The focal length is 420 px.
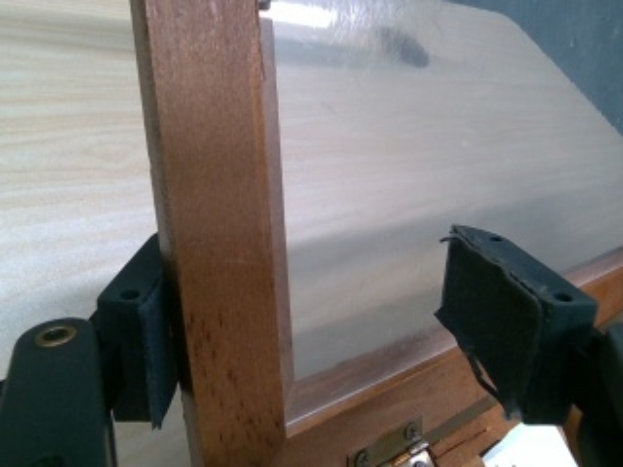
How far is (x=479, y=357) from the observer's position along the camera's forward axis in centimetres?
8.7

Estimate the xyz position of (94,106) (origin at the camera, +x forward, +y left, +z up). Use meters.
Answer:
(0.178, 0.095, 0.056)

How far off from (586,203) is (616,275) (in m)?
0.032

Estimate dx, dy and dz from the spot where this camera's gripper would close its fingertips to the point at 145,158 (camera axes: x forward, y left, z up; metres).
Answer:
(0.063, 0.075, 0.038)

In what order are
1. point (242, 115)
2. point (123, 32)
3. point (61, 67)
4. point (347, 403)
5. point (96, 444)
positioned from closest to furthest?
point (96, 444), point (242, 115), point (347, 403), point (61, 67), point (123, 32)

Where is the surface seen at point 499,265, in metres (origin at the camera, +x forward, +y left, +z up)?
(0.081, -0.035, -0.006)

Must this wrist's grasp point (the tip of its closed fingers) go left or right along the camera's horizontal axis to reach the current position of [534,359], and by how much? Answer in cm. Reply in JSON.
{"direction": "right", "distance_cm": 3.3}

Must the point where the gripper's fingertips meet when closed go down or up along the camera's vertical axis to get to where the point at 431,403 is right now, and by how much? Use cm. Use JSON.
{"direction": "down", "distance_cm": 3.2}

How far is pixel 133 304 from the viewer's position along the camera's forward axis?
0.062m

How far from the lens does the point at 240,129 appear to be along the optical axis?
0.066 m

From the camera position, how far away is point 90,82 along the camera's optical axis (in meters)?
0.183

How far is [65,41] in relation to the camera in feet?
0.620

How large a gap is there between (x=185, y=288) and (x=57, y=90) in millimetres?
157

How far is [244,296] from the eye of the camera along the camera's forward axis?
70mm

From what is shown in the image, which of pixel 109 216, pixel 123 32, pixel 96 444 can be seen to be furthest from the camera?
pixel 123 32

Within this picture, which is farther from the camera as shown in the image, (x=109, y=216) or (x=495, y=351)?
(x=109, y=216)

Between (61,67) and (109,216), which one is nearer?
(109,216)

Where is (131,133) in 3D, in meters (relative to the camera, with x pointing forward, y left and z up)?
(0.179, 0.079, 0.044)

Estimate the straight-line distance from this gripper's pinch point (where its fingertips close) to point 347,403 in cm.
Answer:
3.9

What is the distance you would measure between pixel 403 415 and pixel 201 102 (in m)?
0.076

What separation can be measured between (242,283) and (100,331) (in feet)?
0.077

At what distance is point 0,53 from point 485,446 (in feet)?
0.734

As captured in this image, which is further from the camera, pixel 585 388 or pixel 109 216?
pixel 109 216

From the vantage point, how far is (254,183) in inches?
2.68

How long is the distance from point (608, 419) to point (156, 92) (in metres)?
0.081

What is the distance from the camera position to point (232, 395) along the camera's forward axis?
0.235 ft

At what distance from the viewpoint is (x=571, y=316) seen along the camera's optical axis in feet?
0.228
